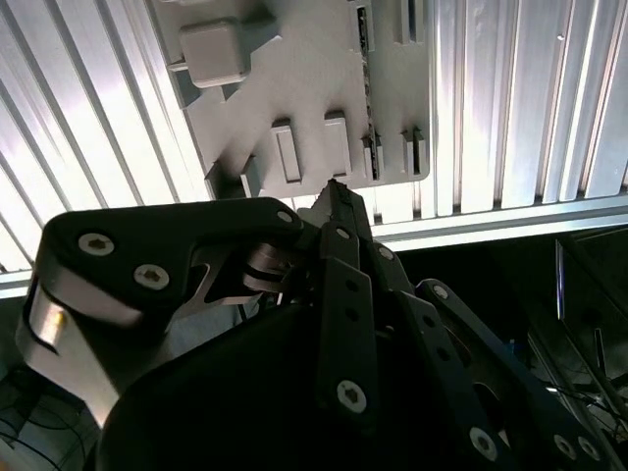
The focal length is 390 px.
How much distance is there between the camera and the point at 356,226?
14.2cm

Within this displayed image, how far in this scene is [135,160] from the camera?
1.231 feet

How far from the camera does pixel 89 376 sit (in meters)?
0.072

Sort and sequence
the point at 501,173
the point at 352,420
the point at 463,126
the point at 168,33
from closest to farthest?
the point at 352,420, the point at 168,33, the point at 463,126, the point at 501,173

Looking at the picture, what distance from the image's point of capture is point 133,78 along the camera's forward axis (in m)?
0.335

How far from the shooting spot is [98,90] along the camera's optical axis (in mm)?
341

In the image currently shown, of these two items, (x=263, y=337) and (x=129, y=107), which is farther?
(x=129, y=107)

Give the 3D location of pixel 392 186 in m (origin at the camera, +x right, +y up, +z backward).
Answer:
(0.078, 0.044, -0.380)

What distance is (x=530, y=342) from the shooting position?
1.249 m

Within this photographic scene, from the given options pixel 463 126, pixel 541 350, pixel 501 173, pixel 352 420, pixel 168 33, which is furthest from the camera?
pixel 541 350

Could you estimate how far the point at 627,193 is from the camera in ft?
1.225

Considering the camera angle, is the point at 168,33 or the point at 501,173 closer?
the point at 168,33

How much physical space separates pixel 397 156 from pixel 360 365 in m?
0.305

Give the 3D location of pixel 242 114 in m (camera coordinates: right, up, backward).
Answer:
(-0.062, 0.104, -0.341)

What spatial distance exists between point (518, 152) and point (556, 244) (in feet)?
3.478

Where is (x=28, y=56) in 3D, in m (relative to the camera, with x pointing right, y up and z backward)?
(-0.242, 0.150, -0.327)

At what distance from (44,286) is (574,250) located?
119.9 centimetres

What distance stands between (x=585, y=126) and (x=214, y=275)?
373 mm

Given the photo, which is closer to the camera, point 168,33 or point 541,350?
point 168,33

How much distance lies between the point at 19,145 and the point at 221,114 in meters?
0.205

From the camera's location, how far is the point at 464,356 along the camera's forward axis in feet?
0.342

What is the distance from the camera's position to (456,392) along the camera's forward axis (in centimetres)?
7.6

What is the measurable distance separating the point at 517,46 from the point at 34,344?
0.362 meters
